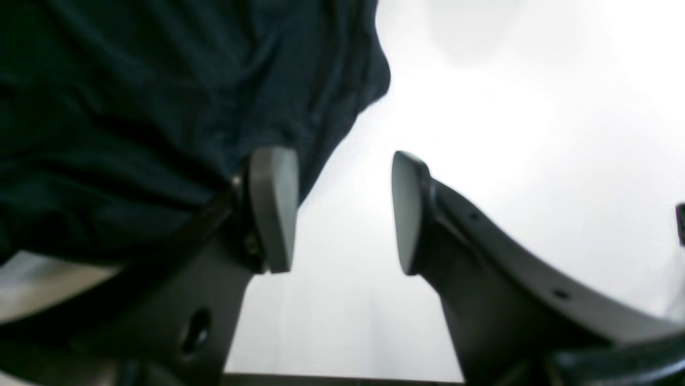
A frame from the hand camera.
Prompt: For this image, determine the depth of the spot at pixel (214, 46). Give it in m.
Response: I'd say 0.190 m.

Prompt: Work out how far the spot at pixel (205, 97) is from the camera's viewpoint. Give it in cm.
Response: 18.2 cm, roughly.

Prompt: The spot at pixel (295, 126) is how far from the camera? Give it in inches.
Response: That's 7.7 in.

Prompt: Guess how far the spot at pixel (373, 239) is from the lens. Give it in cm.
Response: About 20.6 cm.

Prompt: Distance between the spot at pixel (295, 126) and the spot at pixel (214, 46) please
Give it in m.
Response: About 0.073 m, straight-line.

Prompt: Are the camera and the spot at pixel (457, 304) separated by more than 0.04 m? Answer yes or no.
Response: yes

